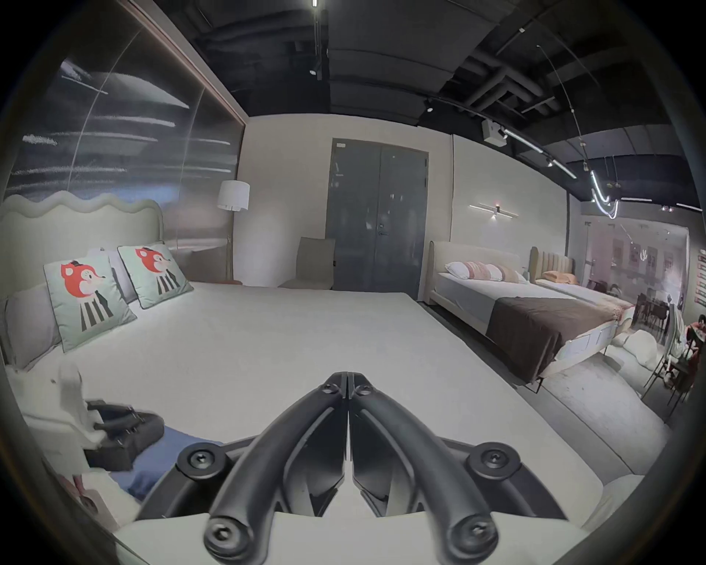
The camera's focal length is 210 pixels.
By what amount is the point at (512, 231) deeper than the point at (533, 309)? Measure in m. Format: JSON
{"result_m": 1.82}

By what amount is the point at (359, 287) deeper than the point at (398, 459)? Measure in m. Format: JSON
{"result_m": 2.99}

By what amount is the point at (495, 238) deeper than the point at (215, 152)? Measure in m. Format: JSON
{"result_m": 1.16}

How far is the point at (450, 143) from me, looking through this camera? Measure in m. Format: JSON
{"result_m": 2.67}

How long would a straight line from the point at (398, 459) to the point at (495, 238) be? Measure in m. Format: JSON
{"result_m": 3.93}

